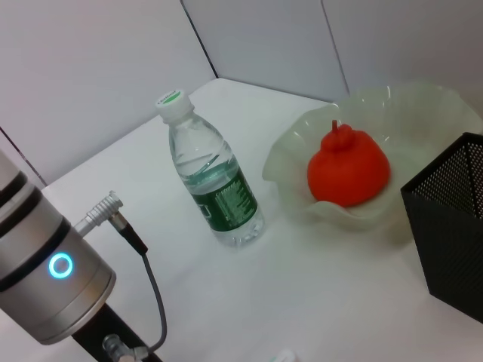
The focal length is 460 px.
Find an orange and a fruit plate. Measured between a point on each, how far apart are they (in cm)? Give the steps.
Orange: pixel (348, 168), depth ≈ 45.3 cm
Fruit plate: pixel (423, 105), depth ≈ 49.4 cm
Gap across the image ≈ 11.2 cm
Depth gap = 49.4 - 45.3 = 4.1 cm
Total distance = sqrt(gap across the image^2 + depth gap^2) = sqrt(11.2^2 + 4.1^2) = 11.9 cm
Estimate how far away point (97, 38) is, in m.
0.82
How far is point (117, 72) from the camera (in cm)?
85.6
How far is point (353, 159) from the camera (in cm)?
45.5
